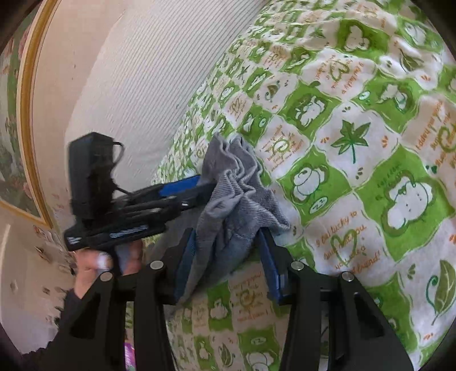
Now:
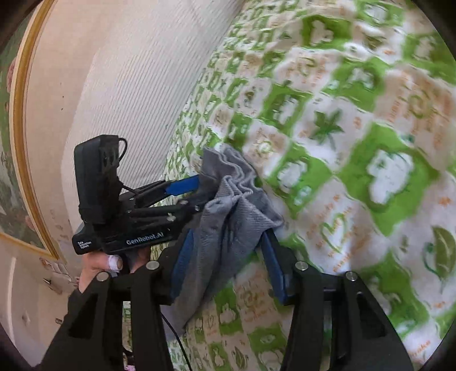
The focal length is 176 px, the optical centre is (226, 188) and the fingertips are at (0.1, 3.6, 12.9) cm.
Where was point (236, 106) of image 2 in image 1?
[256, 97]
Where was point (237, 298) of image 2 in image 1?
[231, 295]
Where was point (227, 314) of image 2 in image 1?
[219, 310]
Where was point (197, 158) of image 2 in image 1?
[205, 144]
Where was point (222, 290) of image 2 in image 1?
[215, 285]
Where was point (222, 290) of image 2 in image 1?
[216, 286]
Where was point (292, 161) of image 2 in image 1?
[311, 167]
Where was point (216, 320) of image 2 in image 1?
[206, 314]
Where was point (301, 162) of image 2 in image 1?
[319, 170]
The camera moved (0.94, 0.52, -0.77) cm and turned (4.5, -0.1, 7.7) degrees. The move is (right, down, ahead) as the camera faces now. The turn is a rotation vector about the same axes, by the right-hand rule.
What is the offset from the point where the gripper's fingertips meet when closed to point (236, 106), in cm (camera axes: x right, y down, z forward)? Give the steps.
Match in image 1: (256, 97)
Lens distortion: too large to triangulate
Depth ≈ 19.7 cm
Right of the camera ≈ 1.2 cm
Down from the camera ≈ -10.0 cm
Offset = (right, down, depth) − fingertips = (1.2, -10.0, 19.7) − (0.1, 3.6, 12.9) = (1.1, -13.6, 6.8) cm
Between the fingers? no
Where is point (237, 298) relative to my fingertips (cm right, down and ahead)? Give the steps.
Match in image 1: (231, 295)
Lens distortion: large, but it mostly cancels out here
Without the rotation = (231, 295) rotated by (-4.5, 0.1, -7.7) degrees = (248, 313)
Parallax in y = 313 − 298 = 15 px
Pixels from centre = 313 − 188 = 125 px
Depth = (focal length × move down − pixels from centre × move ahead) / parallax = (176 × 0.52 − 125 × (-0.77)) / 15 = (91.52 − (-96.25)) / 15 = 187.77 / 15 = 12.5 cm
Right of the camera ≈ 0.9 cm
Down from the camera ≈ 9.1 cm
Offset = (right, down, depth) − fingertips = (0.9, 9.1, 12.5) − (0.1, 3.6, 12.9) = (0.8, 5.5, -0.4) cm
Between the fingers? no
